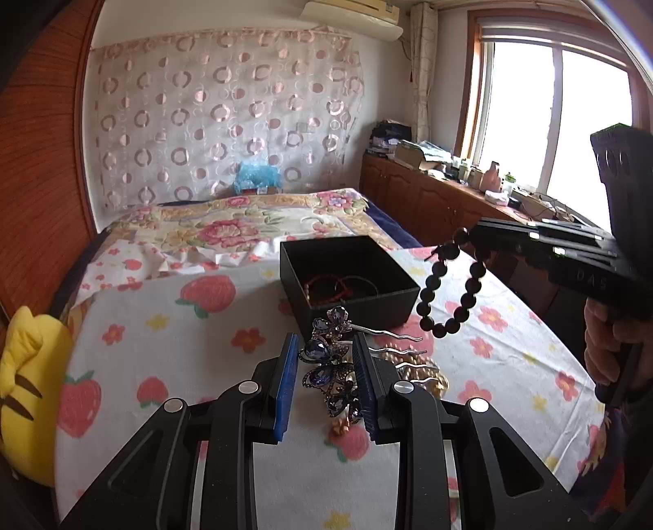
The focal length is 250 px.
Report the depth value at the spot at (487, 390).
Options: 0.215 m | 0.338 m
0.215 m

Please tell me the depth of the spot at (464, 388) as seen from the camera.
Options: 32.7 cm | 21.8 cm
21.8 cm

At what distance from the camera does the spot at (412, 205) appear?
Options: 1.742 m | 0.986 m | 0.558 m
1.742 m

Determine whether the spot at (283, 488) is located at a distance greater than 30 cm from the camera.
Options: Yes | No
No

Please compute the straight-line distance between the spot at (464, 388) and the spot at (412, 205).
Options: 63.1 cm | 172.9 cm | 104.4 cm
172.9 cm

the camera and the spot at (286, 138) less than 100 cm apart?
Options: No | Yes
No

